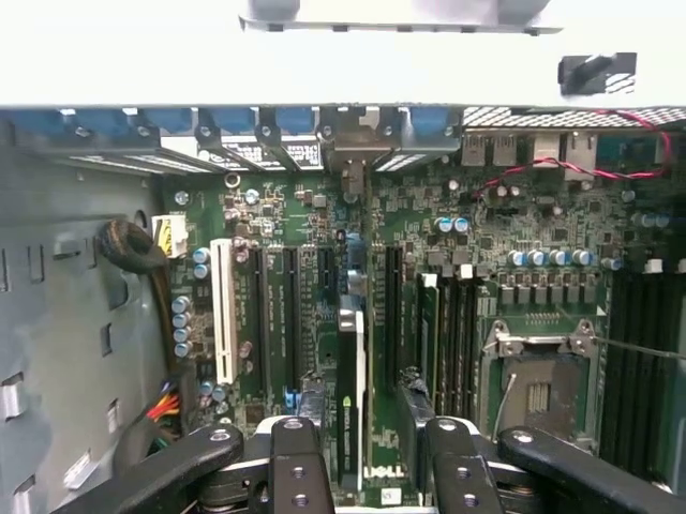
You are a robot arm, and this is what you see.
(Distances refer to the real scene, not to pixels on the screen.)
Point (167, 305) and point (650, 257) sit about 29.7 cm from each other.
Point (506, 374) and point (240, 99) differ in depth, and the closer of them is point (240, 99).
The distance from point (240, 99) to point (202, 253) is 16.1 cm.
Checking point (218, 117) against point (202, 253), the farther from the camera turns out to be point (202, 253).
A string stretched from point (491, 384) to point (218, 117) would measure 23.0 cm.
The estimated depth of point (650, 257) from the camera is 25.8 cm.
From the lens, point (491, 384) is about 26.9 cm away.
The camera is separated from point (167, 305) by 25.4 cm.
